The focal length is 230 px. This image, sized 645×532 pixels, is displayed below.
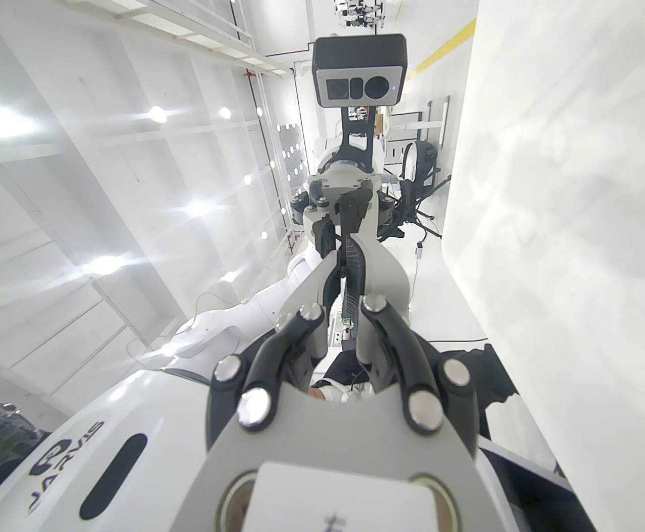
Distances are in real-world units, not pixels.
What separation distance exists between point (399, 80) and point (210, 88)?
6787mm

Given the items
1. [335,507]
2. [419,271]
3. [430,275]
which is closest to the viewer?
[335,507]

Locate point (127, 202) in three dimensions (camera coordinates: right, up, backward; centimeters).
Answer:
(-352.0, 76.2, -369.2)

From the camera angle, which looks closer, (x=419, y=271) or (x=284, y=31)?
(x=419, y=271)

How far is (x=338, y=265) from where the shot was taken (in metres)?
0.114

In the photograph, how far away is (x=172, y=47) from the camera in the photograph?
439.7 centimetres

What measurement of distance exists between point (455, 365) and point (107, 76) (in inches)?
228.11

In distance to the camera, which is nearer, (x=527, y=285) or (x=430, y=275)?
(x=527, y=285)

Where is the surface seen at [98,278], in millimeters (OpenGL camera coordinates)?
(-3842, -476, -3539)

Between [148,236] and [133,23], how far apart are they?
3.599 m

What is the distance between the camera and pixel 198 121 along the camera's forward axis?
4.881 m

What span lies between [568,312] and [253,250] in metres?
6.503

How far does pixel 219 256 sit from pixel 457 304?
4986mm

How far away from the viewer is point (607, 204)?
0.559 ft

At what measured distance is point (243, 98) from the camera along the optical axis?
6045 millimetres

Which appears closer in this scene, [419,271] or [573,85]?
[573,85]

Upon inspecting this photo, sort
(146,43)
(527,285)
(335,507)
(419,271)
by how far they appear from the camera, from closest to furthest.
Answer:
(335,507), (527,285), (419,271), (146,43)

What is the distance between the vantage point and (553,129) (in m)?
0.220

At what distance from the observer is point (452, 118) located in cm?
216.3

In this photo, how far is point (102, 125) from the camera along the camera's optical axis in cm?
347.0

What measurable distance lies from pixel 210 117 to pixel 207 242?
2.860m

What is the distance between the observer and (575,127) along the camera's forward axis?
19.6 cm

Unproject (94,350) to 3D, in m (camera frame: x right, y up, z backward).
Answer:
(-3.652, -1.509, -3.311)
